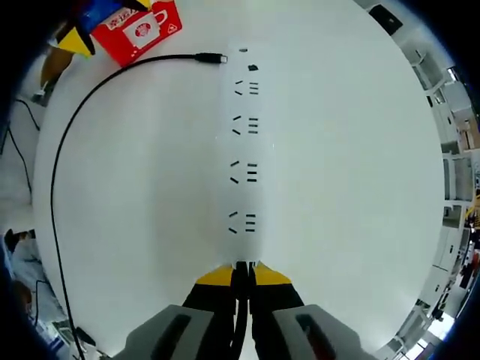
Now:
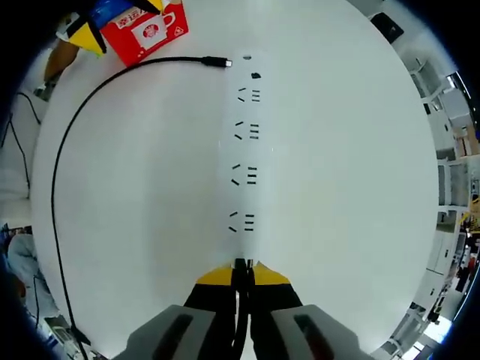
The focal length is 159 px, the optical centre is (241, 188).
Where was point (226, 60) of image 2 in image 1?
[220, 56]
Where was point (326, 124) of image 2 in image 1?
[330, 115]
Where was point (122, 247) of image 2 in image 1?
[123, 249]
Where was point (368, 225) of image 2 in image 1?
[376, 222]
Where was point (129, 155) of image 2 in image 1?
[126, 157]
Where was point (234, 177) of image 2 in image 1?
[233, 175]
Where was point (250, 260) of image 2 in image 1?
[251, 263]
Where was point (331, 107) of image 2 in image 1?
[334, 98]
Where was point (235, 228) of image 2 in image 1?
[236, 229]
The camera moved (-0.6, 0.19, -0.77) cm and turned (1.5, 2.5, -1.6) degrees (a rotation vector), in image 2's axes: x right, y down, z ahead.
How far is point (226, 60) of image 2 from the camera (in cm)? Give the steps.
In image 1: (220, 56)
Lens distortion: too large to triangulate
Depth by eye ≈ 13.5 cm
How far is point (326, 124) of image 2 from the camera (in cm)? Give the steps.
In image 1: (330, 115)
Lens distortion: too large to triangulate
Depth by eye ≈ 14.4 cm
